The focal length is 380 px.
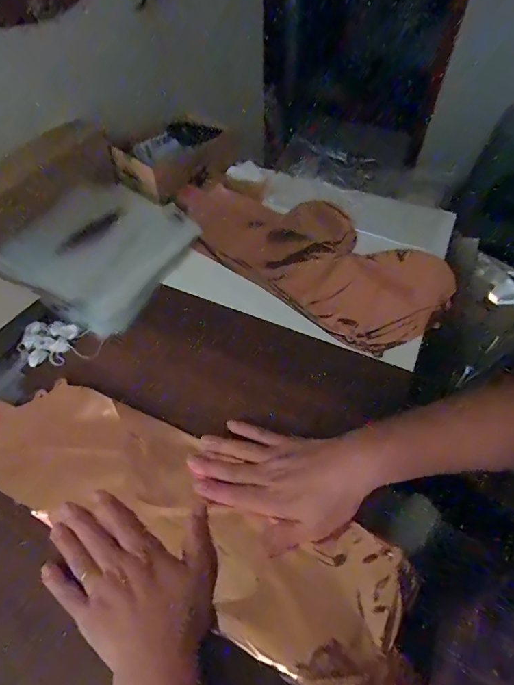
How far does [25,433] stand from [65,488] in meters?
0.083

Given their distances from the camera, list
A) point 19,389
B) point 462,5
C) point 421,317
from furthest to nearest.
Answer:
point 421,317 > point 19,389 > point 462,5

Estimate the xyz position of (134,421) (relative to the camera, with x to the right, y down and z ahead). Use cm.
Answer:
(-13.2, 8.6, 41.1)

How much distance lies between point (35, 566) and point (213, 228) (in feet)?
1.643

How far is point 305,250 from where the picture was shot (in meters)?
0.604

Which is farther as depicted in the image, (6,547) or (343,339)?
(343,339)

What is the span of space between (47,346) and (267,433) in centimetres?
29.3

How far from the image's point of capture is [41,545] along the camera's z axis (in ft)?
1.114

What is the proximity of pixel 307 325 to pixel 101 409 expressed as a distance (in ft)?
0.880

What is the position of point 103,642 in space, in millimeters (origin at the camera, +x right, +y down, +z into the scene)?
(-113, 221, 280)

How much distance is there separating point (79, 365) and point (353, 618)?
379 mm

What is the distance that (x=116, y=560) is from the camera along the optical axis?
0.319 meters

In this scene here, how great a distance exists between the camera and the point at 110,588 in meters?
0.304

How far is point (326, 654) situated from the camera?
0.296m

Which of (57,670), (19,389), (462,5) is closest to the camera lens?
(462,5)

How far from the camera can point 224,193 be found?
25.50 inches

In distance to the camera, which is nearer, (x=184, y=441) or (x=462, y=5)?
(x=462, y=5)

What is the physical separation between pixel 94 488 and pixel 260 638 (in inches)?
7.80

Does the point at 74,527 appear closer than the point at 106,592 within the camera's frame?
No

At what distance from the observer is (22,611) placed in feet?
1.012

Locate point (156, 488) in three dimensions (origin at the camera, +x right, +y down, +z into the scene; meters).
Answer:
(-0.098, 0.143, 0.372)

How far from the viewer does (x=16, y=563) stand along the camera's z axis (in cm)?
33.1

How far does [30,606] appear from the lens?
12.20 inches
